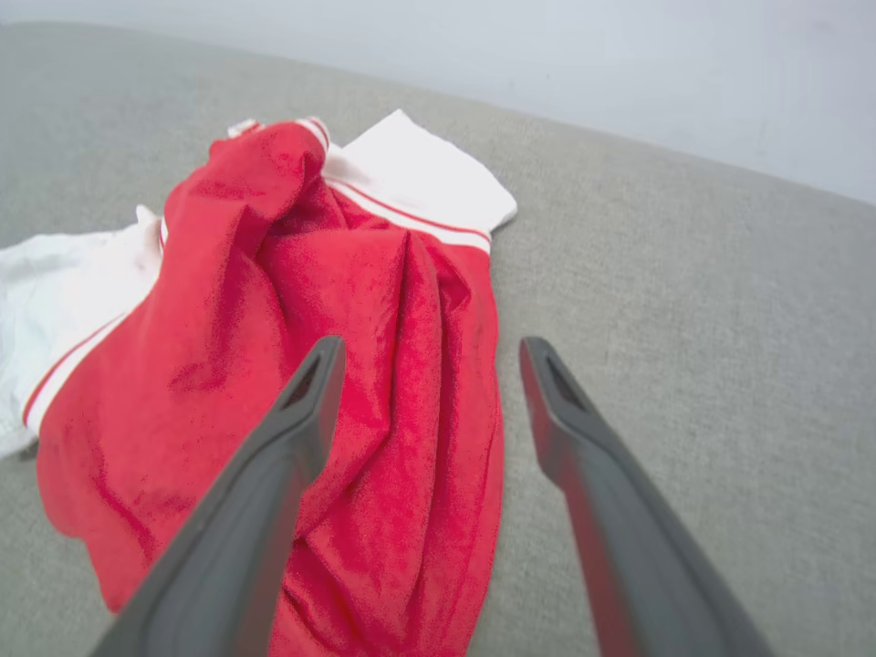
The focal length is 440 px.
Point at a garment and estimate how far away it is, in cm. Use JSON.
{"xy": [318, 240], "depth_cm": 21.1}
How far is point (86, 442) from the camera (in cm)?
16.0
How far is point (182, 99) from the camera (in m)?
0.36
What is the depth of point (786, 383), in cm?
22.5
